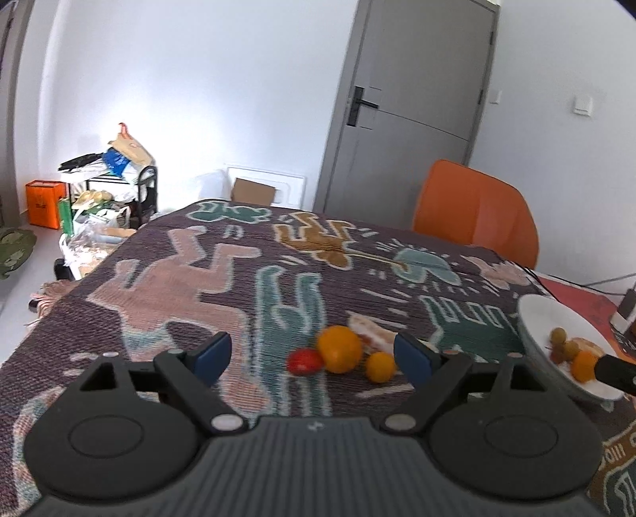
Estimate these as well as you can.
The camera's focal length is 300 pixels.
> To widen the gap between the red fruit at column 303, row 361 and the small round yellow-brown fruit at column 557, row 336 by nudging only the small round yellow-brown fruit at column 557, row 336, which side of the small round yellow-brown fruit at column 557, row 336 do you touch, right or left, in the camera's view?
Left.
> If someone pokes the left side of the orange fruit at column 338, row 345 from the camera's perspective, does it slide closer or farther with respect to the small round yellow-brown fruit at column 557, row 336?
Closer.
